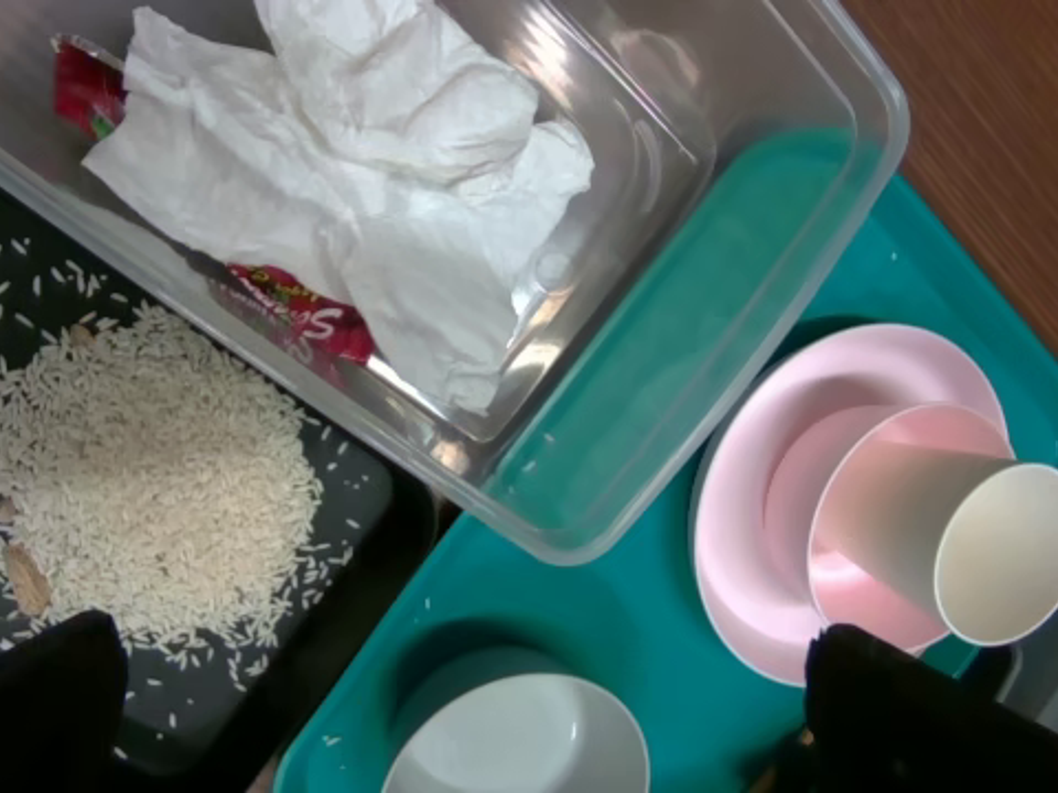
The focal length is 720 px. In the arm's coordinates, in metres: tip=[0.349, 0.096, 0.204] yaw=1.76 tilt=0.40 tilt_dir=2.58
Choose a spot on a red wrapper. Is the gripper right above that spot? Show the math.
Red wrapper: pixel (292, 302)
Where the gripper would land: (356, 451)
Error right in the picture ≈ -0.014 m
Error up in the picture ≈ 0.039 m
Picture right, in the arm's axes = (cos(yaw), sin(yaw)) = (cos(1.76), sin(1.76)) = (-0.188, 0.982)
Picture up, in the arm's axes = (-sin(yaw), cos(yaw)) = (-0.982, -0.188)
Move = error right * picture right + error up * picture up = -0.014 * (-0.188, 0.982) + 0.039 * (-0.982, -0.188) = (-0.036, -0.021) m
New position = tip + move = (0.349, 0.096) + (-0.036, -0.021) = (0.313, 0.075) m
Distance to move = sqrt((-0.036)^2 + (-0.021)^2) = 0.042 m
Lined up (within 0.02 m)? 0.042 >= 0.02, so no
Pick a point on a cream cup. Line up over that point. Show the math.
Cream cup: pixel (1008, 549)
Where the gripper would land: (356, 451)
Error right in the picture ≈ 0.257 m
Error up in the picture ≈ -0.054 m
Picture right, in the arm's axes = (cos(yaw), sin(yaw)) = (cos(1.76), sin(1.76)) = (-0.188, 0.982)
Picture up, in the arm's axes = (-sin(yaw), cos(yaw)) = (-0.982, -0.188)
Move = error right * picture right + error up * picture up = 0.257 * (-0.188, 0.982) + (-0.054) * (-0.982, -0.188) = (0.005, 0.263) m
New position = tip + move = (0.349, 0.096) + (0.005, 0.263) = (0.354, 0.359) m
Distance to move = sqrt(0.005^2 + 0.263^2) = 0.263 m
Lined up before moving (within 0.02 m)? 0.263 >= 0.02, so no
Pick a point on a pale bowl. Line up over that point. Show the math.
Pale bowl: pixel (858, 547)
Where the gripper would land: (356, 451)
Error right in the picture ≈ 0.225 m
Error up in the picture ≈ -0.067 m
Picture right, in the arm's axes = (cos(yaw), sin(yaw)) = (cos(1.76), sin(1.76)) = (-0.188, 0.982)
Picture up, in the arm's axes = (-sin(yaw), cos(yaw)) = (-0.982, -0.188)
Move = error right * picture right + error up * picture up = 0.225 * (-0.188, 0.982) + (-0.067) * (-0.982, -0.188) = (0.023, 0.234) m
New position = tip + move = (0.349, 0.096) + (0.023, 0.234) = (0.372, 0.330) m
Distance to move = sqrt(0.023^2 + 0.234^2) = 0.235 m
Lined up before moving (within 0.02 m)? 0.235 >= 0.02, so no
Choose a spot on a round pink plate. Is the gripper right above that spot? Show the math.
Round pink plate: pixel (748, 595)
Where the gripper would land: (356, 451)
Error right in the picture ≈ 0.207 m
Error up in the picture ≈ -0.108 m
Picture right, in the arm's axes = (cos(yaw), sin(yaw)) = (cos(1.76), sin(1.76)) = (-0.188, 0.982)
Picture up, in the arm's axes = (-sin(yaw), cos(yaw)) = (-0.982, -0.188)
Move = error right * picture right + error up * picture up = 0.207 * (-0.188, 0.982) + (-0.108) * (-0.982, -0.188) = (0.067, 0.224) m
New position = tip + move = (0.349, 0.096) + (0.067, 0.224) = (0.416, 0.320) m
Distance to move = sqrt(0.067^2 + 0.224^2) = 0.234 m
Lined up (within 0.02 m)? 0.234 >= 0.02, so no
